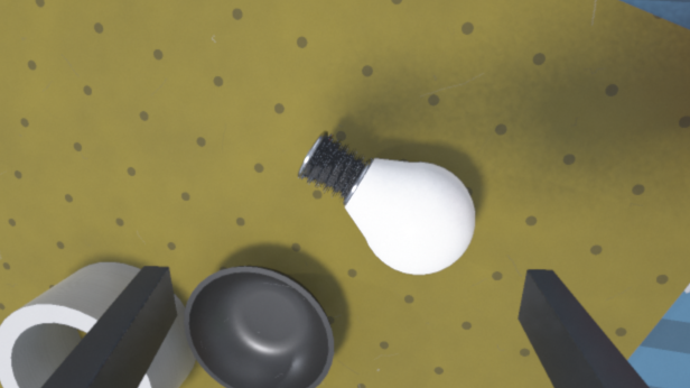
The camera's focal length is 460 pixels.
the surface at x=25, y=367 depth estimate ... 26.7 centimeters
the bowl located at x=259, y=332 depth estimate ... 27.3 centimeters
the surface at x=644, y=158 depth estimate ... 20.6 centimeters
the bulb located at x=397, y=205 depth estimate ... 18.7 centimeters
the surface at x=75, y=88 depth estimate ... 24.9 centimeters
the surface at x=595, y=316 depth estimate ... 23.4 centimeters
